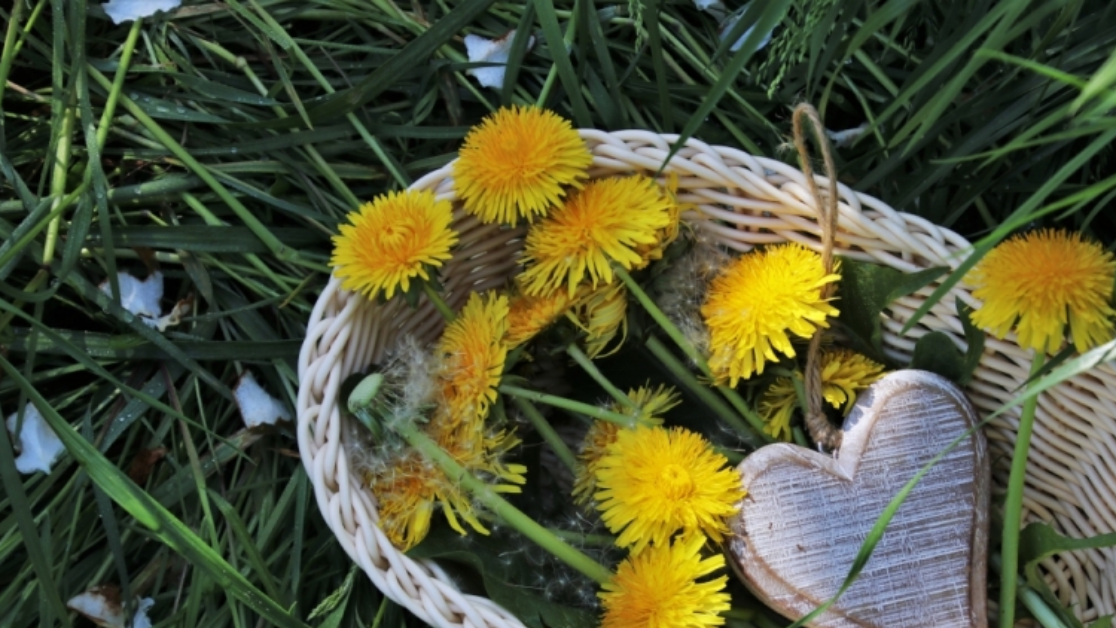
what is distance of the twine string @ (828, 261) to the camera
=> 44.1 centimetres.
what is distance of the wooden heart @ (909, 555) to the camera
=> 44.6 centimetres.
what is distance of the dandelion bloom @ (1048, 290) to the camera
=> 40.6 centimetres.
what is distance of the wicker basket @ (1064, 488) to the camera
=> 47.6 centimetres.
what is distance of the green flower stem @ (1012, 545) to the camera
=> 44.3 centimetres.
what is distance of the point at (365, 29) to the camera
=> 52.6 centimetres.
